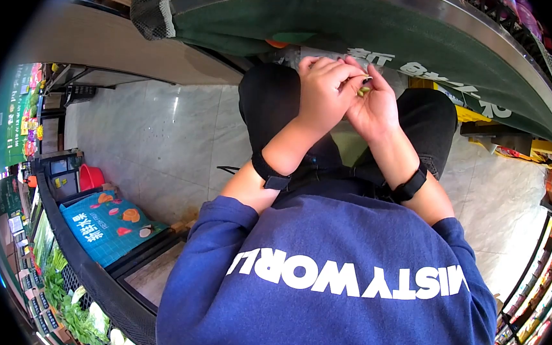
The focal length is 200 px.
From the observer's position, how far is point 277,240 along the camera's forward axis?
0.186 m

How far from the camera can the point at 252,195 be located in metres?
0.287

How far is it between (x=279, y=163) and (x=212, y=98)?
1030 millimetres

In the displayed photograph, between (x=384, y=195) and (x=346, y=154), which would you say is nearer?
(x=384, y=195)

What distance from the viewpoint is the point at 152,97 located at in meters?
1.281

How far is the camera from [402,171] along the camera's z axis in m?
0.228

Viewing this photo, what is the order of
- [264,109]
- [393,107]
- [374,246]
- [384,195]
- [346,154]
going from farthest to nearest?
[346,154], [264,109], [384,195], [393,107], [374,246]

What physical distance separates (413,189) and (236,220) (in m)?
0.249

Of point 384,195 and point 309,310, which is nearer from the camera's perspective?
point 309,310

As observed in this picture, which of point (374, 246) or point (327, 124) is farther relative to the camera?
point (327, 124)

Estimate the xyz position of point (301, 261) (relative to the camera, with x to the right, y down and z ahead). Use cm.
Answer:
(2.3, 8.2, 16.9)

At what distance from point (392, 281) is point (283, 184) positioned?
202 millimetres

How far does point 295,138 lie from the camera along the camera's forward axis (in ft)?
0.875

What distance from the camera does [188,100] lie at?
1.162 metres

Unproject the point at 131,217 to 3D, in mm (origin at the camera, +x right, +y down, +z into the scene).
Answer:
(-1077, 317, 1152)

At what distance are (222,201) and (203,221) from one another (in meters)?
0.040

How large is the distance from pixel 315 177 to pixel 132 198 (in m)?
1.850

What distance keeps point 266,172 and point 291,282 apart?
16.3 centimetres

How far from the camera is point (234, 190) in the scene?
298 millimetres

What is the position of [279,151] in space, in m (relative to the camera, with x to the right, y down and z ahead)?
(0.005, -0.030, 0.275)

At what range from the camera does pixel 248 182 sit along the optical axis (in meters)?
0.291

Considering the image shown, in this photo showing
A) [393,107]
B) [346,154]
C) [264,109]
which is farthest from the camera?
[346,154]

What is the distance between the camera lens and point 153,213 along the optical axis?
1.374 meters
